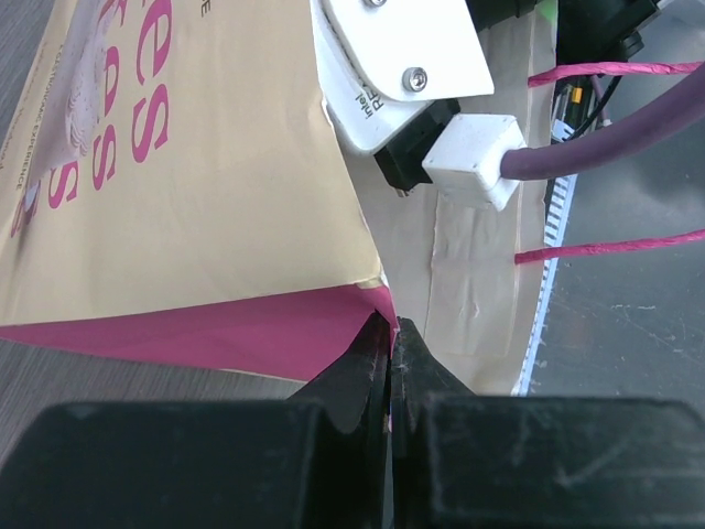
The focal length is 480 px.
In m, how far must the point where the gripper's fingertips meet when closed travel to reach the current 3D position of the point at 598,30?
0.331

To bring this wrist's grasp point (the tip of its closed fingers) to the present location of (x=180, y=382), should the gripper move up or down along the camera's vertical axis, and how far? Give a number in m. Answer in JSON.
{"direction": "down", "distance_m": 0.063}

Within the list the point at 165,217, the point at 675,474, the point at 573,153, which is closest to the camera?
the point at 675,474

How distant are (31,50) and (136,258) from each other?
0.315 meters

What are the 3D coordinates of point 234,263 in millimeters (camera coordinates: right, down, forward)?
(-27, 0, 112)

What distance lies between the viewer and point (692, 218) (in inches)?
19.65

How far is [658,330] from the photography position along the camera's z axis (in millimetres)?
453

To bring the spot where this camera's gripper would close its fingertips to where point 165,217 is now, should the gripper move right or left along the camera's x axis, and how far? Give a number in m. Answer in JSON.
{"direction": "left", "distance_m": 0.060}

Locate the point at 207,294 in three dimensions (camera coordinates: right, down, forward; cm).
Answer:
(-3.4, 0.7, 11.6)

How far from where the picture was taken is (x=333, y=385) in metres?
0.089

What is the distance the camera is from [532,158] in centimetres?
10.3

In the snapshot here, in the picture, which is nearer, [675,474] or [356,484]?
[675,474]

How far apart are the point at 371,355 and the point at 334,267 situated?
2.1cm

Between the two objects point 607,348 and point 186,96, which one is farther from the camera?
point 607,348

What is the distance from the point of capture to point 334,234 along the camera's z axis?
0.101m

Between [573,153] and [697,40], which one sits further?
[697,40]

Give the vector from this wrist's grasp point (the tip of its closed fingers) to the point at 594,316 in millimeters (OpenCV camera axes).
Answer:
(220, 31, 287)

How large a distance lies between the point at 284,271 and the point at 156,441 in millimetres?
73

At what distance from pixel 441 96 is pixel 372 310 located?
56 mm

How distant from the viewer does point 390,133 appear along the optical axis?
11.2 cm

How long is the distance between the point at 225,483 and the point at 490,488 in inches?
0.67

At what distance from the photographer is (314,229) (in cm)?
10.2

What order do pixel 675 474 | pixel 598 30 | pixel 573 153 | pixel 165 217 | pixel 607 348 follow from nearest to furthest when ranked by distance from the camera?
pixel 675 474, pixel 573 153, pixel 165 217, pixel 598 30, pixel 607 348

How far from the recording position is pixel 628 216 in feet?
1.554

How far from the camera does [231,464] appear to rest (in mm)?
32

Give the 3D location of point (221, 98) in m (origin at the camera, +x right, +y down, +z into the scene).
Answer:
(-0.032, -0.041, 0.120)

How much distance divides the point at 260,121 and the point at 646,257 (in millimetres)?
484
